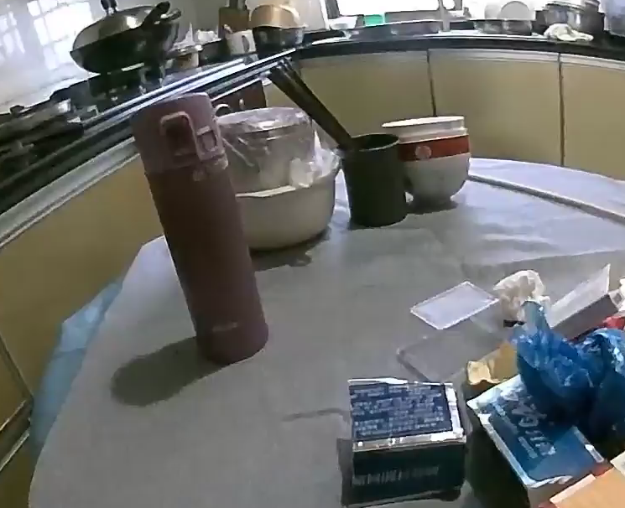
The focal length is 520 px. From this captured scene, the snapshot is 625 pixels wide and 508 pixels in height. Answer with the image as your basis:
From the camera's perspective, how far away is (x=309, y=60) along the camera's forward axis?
165.4 centimetres

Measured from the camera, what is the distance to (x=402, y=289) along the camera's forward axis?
19.80 inches

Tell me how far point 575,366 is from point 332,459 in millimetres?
168

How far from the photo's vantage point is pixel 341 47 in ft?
5.298

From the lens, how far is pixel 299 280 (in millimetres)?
545

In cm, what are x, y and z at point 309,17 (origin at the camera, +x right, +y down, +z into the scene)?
(2.1, -103.5, 207.6)

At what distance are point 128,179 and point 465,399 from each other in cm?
62.8

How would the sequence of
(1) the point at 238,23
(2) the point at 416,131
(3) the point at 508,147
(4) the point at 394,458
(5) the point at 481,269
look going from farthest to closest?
(1) the point at 238,23 → (3) the point at 508,147 → (2) the point at 416,131 → (5) the point at 481,269 → (4) the point at 394,458

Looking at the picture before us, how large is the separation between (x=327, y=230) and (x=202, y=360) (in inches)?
10.78

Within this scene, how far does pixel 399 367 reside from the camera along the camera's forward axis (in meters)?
0.398

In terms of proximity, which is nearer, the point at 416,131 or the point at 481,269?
the point at 481,269

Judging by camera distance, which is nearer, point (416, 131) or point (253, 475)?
point (253, 475)

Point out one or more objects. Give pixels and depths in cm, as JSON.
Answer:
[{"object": "small open white box", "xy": [596, 295], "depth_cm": 32.7}, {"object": "flattened blue carton", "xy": [524, 445], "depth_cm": 26.4}]

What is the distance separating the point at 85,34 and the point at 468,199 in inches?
40.89

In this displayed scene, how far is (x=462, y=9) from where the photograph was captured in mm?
1831

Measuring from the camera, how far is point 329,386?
0.387m

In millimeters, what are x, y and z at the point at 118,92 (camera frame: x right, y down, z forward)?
(-427, -394, 1104)

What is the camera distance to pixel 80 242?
2.200 ft
